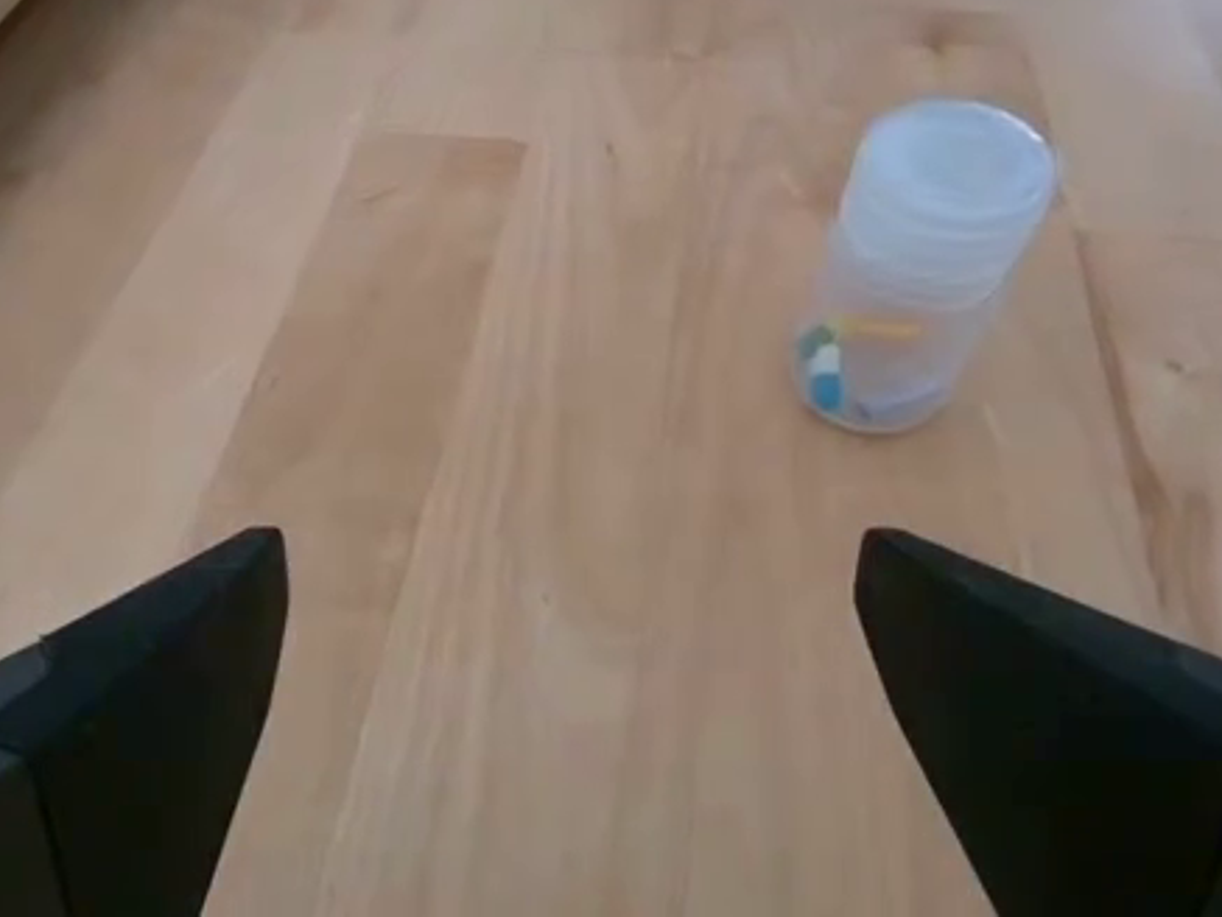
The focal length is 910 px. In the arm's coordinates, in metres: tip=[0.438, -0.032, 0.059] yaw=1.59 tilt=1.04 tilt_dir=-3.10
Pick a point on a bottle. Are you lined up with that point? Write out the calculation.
Bottle: pixel (957, 171)
Spot straight below the gripper: (555, 756)
Offset right in the picture ≈ 0.069 m
Offset up in the picture ≈ 0.073 m
Picture right, in the arm's axes = (cos(yaw), sin(yaw)) = (cos(1.59), sin(1.59)) = (-0.019, 1.000)
Picture up, in the arm's axes = (-sin(yaw), cos(yaw)) = (-1.000, -0.019)
Move = offset right × picture right + offset up × picture up = 0.069 × (-0.019, 1.000) + 0.073 × (-1.000, -0.019) = (-0.074, 0.068) m
Goal = tip + move = (0.438, -0.032) + (-0.074, 0.068) = (0.364, 0.036) m
Distance to move = √((-0.074)² + 0.068²) = 0.100 m
Lined up (within 0.02 m)? 0.100 ≥ 0.02, so no
